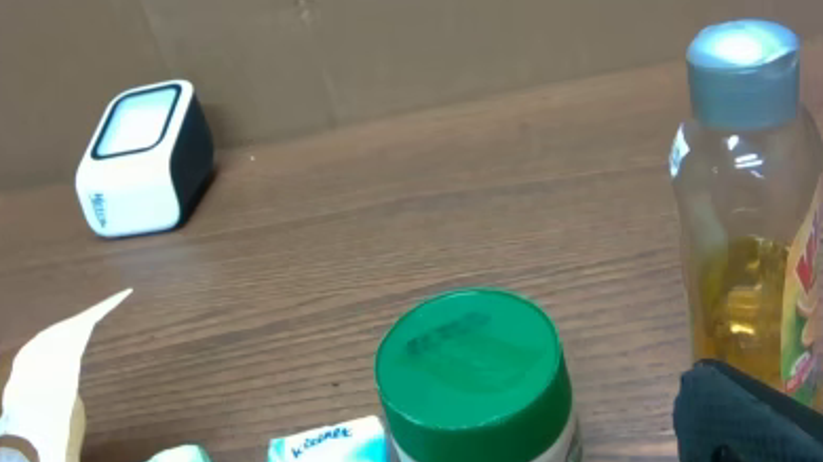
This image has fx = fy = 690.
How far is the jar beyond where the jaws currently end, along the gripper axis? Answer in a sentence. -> Looking down the gripper's axis, the fingertips are behind the jar by 95 mm.
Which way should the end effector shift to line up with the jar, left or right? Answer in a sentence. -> The side of the gripper that the jar is on is the right.
